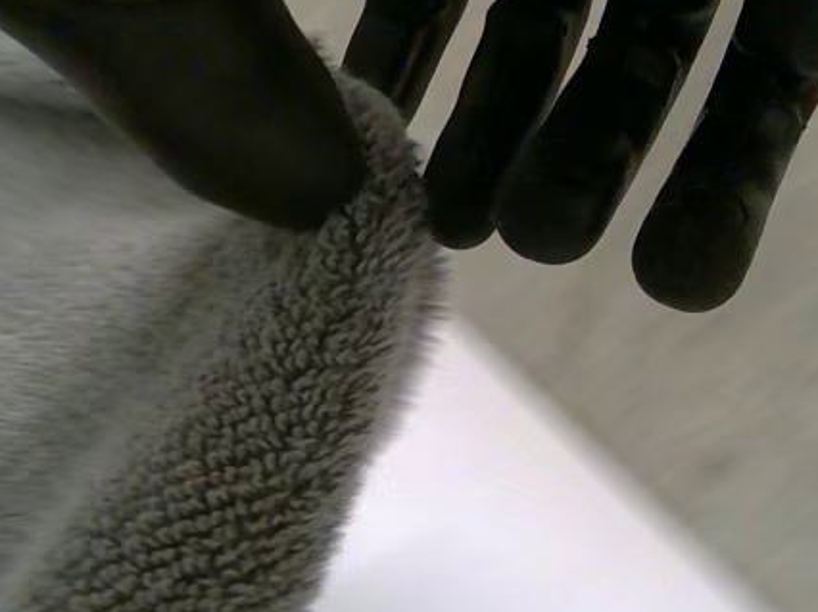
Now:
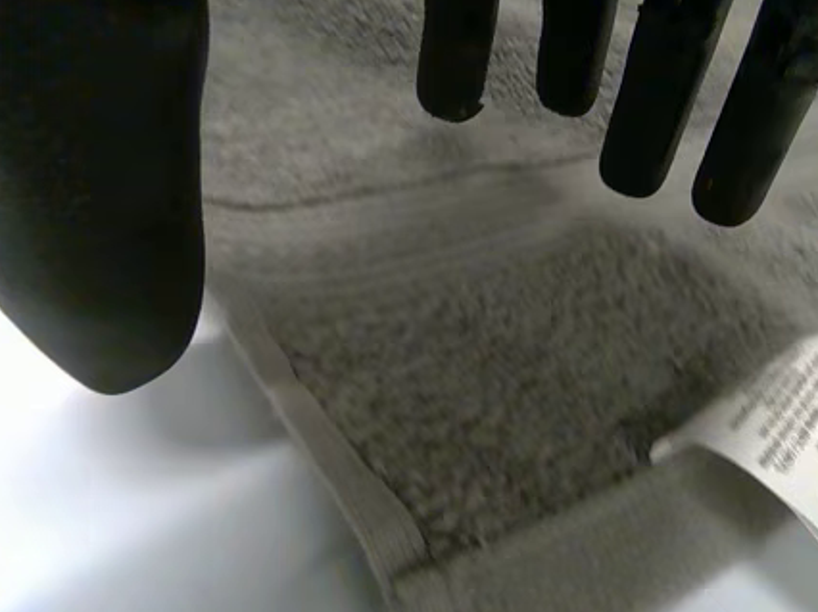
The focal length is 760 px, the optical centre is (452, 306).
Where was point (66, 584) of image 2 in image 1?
out of view
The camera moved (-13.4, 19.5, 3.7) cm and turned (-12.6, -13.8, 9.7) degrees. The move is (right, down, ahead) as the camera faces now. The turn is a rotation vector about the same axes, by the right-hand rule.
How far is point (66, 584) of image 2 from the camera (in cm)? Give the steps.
In image 1: out of view, so can't triangulate
Depth ~ 11.2 cm
